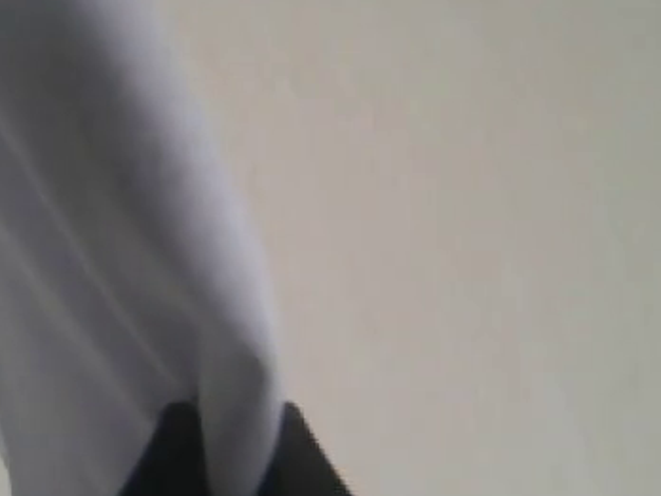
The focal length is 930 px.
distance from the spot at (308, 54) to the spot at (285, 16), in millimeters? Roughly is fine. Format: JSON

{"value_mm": 18}

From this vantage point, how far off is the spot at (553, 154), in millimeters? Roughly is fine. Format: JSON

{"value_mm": 445}

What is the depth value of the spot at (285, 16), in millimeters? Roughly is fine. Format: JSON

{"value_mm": 357}

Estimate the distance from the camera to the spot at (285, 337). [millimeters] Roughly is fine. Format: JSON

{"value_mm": 376}

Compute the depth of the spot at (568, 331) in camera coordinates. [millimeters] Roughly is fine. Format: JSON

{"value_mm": 466}

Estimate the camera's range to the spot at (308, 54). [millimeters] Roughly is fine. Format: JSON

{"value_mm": 365}

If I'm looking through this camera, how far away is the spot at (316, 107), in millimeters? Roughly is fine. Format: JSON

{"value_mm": 370}

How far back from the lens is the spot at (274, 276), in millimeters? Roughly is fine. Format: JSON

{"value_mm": 369}

